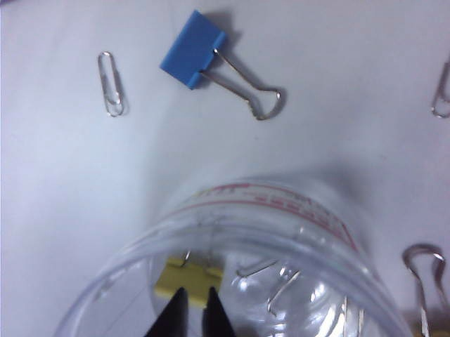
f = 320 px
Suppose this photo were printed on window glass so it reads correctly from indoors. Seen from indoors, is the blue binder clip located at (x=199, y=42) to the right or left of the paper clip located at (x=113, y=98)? right
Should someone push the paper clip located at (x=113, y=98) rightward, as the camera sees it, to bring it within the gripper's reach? yes
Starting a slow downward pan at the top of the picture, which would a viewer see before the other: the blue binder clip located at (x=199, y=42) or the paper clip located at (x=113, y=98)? the blue binder clip
